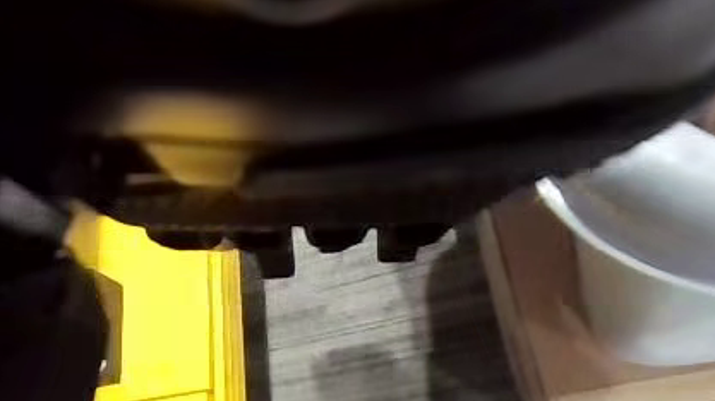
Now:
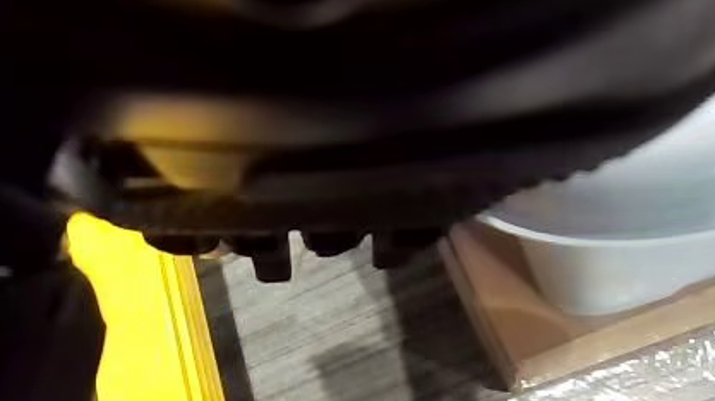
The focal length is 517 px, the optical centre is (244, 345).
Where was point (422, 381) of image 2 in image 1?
[443, 396]
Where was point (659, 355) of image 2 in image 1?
out of view
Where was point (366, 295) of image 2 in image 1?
[401, 300]
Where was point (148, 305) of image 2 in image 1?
[187, 268]
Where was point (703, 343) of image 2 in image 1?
out of view
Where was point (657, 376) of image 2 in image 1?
out of view
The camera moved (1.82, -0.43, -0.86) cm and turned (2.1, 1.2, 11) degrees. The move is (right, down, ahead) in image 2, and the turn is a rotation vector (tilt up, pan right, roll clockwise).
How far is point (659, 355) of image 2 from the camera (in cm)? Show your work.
Match in image 1: out of view, so can't triangulate
Estimated depth ≈ 52.6 cm
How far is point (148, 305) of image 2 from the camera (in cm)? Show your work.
Match in image 1: (187, 268)
Lens distortion: small
With the camera's turn undone = (187, 268) rotated by (-2.1, -1.2, -11) degrees = (165, 300)
Parallax in x = 165 − 148 = 17 px
Pixels from centre = 165 − 244 = -79 px
Depth = (focal length × move right − pixels from centre × move ahead) ÷ parallax = (517 × 1.82 − (-79) × (-0.86)) ÷ 17 = (940.94 − 67.94) ÷ 17 = 873 ÷ 17 = 51.4 cm
